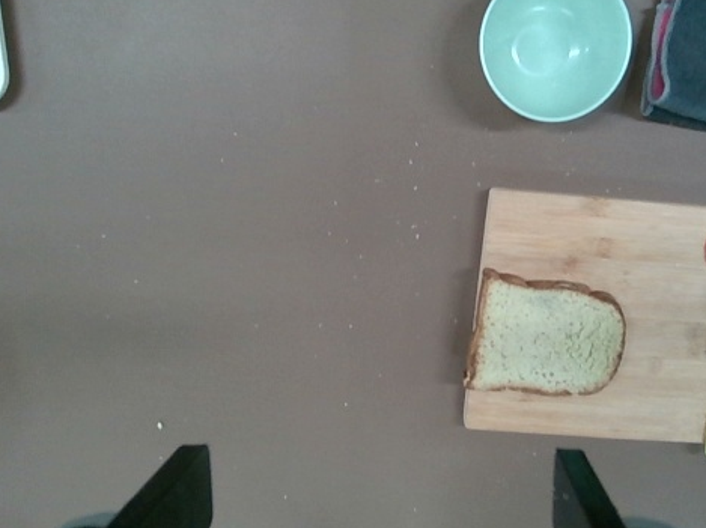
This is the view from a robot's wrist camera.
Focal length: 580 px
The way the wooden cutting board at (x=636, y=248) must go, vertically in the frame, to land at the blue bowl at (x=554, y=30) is up.
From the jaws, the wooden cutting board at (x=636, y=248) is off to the right as seen in the photo.
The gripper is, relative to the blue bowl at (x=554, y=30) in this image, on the left.
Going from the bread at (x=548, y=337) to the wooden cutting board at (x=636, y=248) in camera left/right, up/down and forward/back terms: 8 centimetres right, 8 centimetres up and 0 centimetres back.
